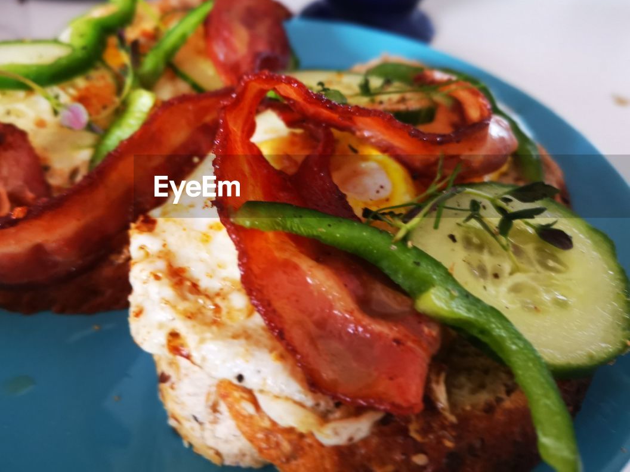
| depth of the sliced green chili pepper at [78, 39] | 25 cm |
| camera range to point [499, 233] | 18 cm |
| the fried egg at [218, 301] z distance from camera | 18 cm |
| viewer distance to the microgreen sprig at [474, 210] | 18 cm |
| which nearer point [623, 329] vs the open-faced sandwich at [59, 139] | Point [623, 329] |
| estimated depth of point [56, 222] | 21 cm |
| point [351, 319] depth value | 17 cm |
